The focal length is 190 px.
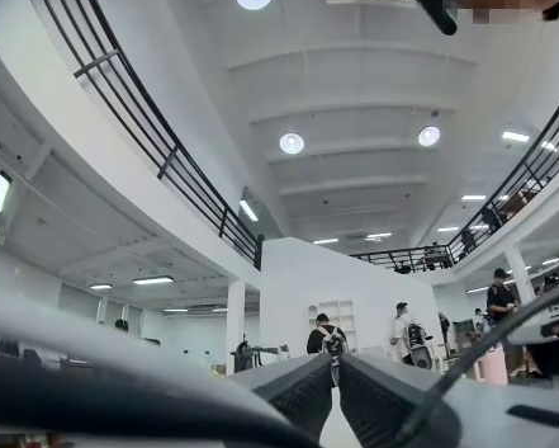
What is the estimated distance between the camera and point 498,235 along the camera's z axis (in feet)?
7.915

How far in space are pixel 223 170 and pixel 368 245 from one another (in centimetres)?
745.5

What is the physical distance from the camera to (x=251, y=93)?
449.2cm

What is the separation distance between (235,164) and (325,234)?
5.502 metres

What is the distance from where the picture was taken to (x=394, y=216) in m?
7.251

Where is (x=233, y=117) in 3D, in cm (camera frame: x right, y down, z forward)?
(-112.3, -245.5, 435.8)

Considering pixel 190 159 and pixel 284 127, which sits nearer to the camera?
pixel 190 159

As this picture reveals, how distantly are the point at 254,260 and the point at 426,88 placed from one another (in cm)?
621.3

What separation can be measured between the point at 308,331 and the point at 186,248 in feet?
8.943

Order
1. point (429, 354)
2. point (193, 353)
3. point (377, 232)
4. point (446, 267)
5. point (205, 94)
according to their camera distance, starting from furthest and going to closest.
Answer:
point (377, 232), point (193, 353), point (446, 267), point (205, 94), point (429, 354)

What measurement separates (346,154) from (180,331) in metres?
8.251

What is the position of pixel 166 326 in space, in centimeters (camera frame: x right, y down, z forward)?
(-437.1, 355.3, 629.5)

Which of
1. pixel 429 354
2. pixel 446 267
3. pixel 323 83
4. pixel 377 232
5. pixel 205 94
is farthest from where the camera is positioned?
pixel 377 232

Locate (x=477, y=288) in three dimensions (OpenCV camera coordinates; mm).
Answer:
(7092, 2164, 4280)

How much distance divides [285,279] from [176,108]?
388.9cm

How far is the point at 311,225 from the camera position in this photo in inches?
328.17

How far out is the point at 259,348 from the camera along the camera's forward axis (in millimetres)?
2526

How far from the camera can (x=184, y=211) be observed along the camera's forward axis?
2568mm

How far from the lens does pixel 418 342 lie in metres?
2.432

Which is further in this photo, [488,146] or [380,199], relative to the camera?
[380,199]

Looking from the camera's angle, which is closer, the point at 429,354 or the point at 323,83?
the point at 429,354

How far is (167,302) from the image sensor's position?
6.151 meters

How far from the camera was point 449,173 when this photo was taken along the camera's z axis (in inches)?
184.33
